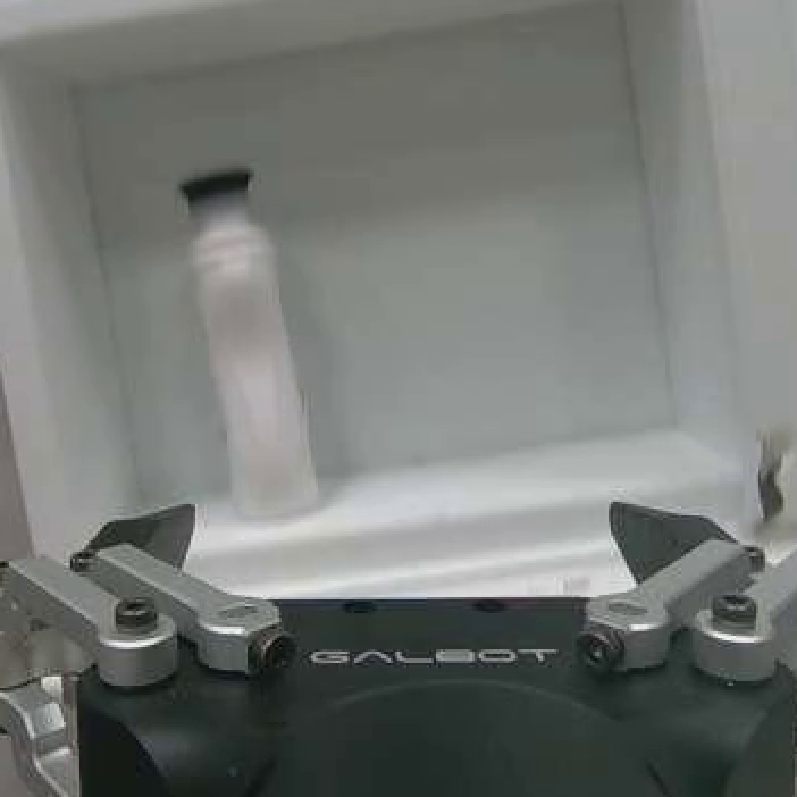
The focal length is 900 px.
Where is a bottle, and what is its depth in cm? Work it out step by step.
Position in the image: (250, 346)
Opposite edges: (209, 363), (289, 347)
Span in pixels = √((289 − 209)² + (363 − 347)²) = 82 px
Physical span ≈ 3.4 cm
Depth = focal length × physical span ÷ span in pixels = 900 × 3.4 ÷ 82 = 37.3 cm
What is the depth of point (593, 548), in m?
0.333
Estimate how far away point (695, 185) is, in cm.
34.2
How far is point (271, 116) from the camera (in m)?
0.430
